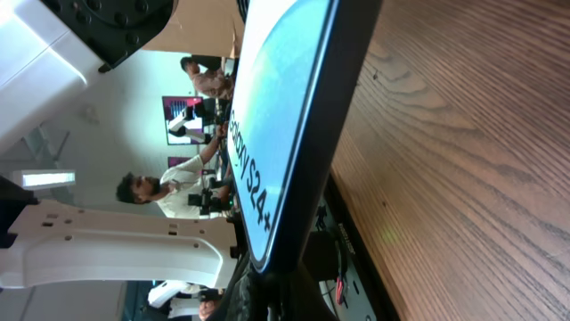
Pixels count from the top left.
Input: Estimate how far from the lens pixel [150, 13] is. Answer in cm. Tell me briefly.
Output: The distance from the camera to pixel [150, 13] is 16.6 cm.
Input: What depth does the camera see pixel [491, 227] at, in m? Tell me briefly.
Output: The range from the camera to pixel [491, 227] is 0.203 m.
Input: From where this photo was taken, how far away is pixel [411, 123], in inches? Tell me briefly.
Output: In camera coordinates, pixel [411, 123] has a depth of 10.9 in.
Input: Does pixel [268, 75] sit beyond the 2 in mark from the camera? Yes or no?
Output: Yes.
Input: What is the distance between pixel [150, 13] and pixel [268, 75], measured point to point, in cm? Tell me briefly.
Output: Pixel [268, 75] lies at a distance from pixel [150, 13] of about 13.7 cm.
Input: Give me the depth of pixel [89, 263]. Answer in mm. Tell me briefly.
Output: The camera sees pixel [89, 263] at a depth of 260 mm.
